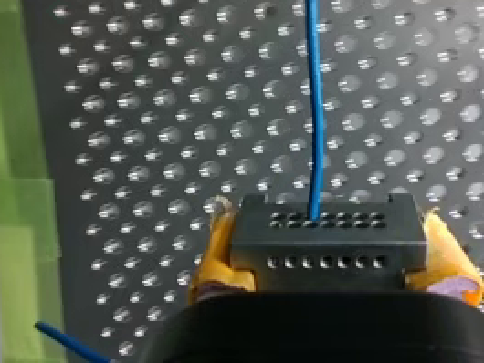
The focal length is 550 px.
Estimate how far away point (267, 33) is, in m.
0.28
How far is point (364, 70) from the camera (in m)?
0.28
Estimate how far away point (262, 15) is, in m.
0.29
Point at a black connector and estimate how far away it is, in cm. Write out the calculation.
Location: (327, 241)
Edges: (231, 242), (424, 242)
Size in pixels = 424 - 231 = 193 px
Physical size: about 4.1 cm
Depth = focal length * physical size / size in pixels = 550 * 4.1 / 193 = 11.7 cm
